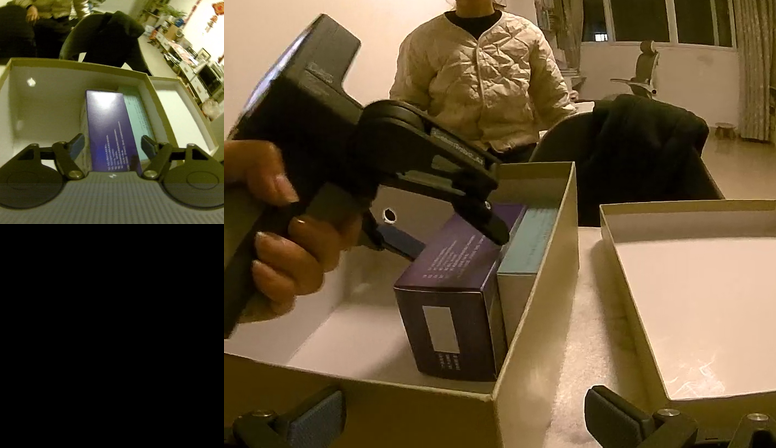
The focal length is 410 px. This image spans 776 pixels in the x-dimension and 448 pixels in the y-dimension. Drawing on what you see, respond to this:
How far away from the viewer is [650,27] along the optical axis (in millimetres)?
4063

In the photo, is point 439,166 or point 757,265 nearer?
point 439,166

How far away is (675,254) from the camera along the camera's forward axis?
1.402ft

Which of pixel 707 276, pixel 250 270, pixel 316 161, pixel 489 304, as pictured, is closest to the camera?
pixel 250 270

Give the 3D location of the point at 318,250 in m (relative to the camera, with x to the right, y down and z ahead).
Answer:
(-0.092, 0.011, 0.195)

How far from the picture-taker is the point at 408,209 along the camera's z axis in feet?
1.417

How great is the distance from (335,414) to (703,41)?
504.3 cm

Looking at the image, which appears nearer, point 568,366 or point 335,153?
point 335,153

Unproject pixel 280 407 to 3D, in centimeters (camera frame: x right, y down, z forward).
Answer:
(-9.8, 7.9, 15.1)

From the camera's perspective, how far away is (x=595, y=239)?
490mm

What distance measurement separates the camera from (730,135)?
13.408 feet

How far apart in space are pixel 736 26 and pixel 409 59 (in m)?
4.304

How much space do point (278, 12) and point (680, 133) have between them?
45.23 inches

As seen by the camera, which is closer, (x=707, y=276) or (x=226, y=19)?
(x=707, y=276)

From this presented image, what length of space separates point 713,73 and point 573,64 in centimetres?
158.6

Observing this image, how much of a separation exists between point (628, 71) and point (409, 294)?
452.2 cm

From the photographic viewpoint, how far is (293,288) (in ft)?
0.602

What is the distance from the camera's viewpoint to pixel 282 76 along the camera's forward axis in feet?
0.520

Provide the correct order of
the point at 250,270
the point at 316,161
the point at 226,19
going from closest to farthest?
the point at 250,270 → the point at 316,161 → the point at 226,19

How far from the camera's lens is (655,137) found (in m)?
0.735

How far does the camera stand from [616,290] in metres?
0.385

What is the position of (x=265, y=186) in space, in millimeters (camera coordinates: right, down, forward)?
(-105, -21, 165)

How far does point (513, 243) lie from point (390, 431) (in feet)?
0.619
